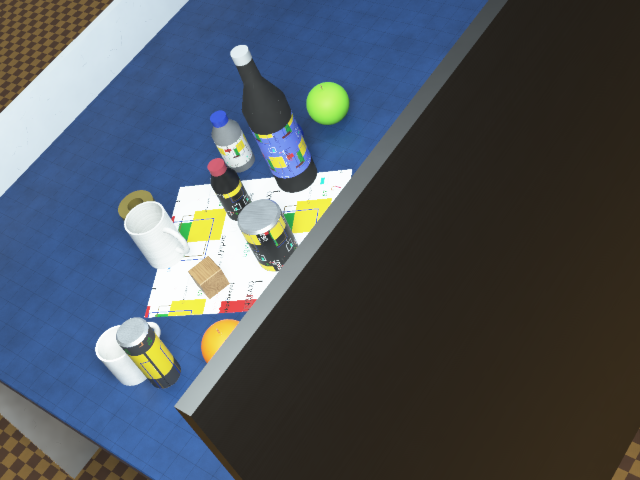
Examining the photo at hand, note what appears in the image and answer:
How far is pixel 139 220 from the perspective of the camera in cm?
169.0

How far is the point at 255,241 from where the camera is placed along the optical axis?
1.555m

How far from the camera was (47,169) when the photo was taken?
1.964 m

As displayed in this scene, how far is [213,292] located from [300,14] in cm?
71.3

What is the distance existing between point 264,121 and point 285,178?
141mm

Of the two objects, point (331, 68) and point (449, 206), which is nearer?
point (449, 206)

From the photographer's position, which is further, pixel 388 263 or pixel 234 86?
pixel 234 86

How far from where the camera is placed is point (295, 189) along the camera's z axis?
171.4 centimetres

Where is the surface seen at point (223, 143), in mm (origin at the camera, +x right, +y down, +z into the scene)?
(-173, -173, 1736)

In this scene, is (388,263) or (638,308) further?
(638,308)

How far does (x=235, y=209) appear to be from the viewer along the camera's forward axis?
5.560ft

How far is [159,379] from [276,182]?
43.5cm

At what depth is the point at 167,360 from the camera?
4.932 feet

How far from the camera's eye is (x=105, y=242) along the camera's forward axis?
1.784 m

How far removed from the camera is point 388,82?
5.998ft

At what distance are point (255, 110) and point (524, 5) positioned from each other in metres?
0.628

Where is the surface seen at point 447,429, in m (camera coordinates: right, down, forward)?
(0.163, 0.242, 1.238)
